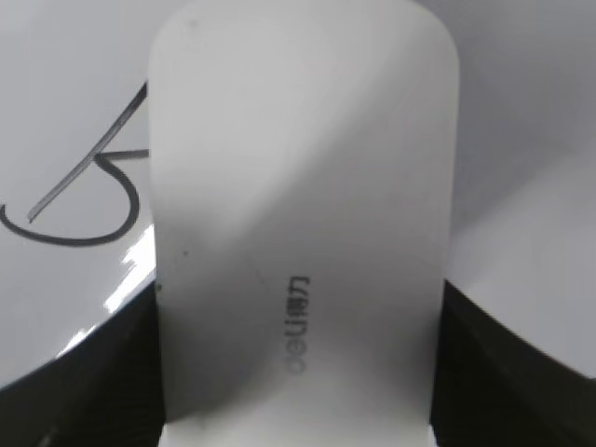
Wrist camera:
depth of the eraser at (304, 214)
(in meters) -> Approximately 0.093 m.
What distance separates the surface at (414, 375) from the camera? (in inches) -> Approximately 4.0 in.
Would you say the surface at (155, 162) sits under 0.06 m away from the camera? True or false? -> False.
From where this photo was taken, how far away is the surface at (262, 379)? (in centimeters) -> Approximately 10.1 cm.
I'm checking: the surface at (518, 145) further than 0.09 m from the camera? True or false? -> True.
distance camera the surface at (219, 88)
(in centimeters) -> Approximately 8.9 cm.
